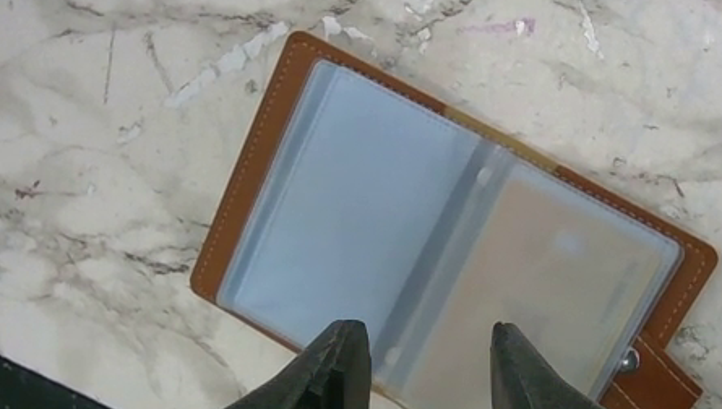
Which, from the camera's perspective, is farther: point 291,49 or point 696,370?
point 291,49

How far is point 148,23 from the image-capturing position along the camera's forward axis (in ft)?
0.948

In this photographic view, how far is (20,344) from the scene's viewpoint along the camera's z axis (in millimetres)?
325

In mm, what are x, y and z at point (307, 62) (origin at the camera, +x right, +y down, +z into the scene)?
(-17, -47, 243)

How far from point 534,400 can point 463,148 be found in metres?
0.143

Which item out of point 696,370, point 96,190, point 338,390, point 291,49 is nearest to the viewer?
point 338,390

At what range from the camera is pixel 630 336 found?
0.208 metres

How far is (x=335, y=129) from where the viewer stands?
0.791ft

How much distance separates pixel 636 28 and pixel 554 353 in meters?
0.107

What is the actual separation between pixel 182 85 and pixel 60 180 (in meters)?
0.071

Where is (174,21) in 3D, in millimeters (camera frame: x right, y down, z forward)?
(-70, -69, 284)

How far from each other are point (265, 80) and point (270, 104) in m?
0.024

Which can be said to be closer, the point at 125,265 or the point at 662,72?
the point at 662,72

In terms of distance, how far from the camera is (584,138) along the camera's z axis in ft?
0.737

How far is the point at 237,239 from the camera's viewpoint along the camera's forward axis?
0.256 m

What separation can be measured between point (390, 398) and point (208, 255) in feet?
0.274

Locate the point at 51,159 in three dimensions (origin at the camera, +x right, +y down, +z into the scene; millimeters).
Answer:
(-127, -18, 312)

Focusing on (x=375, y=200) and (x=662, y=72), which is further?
(x=375, y=200)

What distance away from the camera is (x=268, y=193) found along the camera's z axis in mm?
251

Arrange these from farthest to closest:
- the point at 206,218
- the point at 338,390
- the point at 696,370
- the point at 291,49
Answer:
the point at 206,218, the point at 291,49, the point at 696,370, the point at 338,390

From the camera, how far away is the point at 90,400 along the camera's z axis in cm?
31.2

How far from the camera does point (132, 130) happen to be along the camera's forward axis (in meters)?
0.295

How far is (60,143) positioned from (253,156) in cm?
10.3
